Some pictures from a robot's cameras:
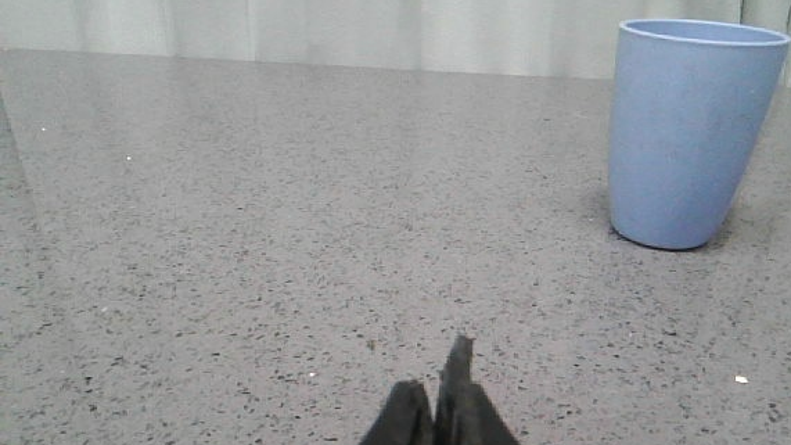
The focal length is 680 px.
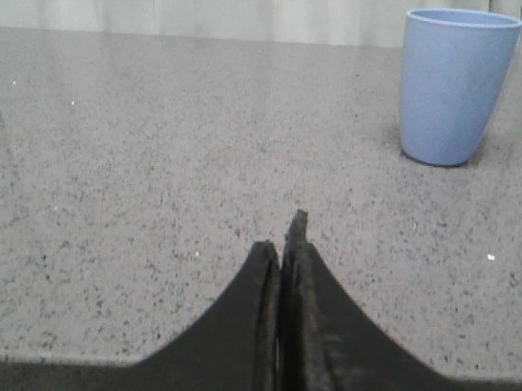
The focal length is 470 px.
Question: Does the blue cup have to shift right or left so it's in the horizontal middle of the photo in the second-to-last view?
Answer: left

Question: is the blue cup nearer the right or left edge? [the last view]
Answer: right

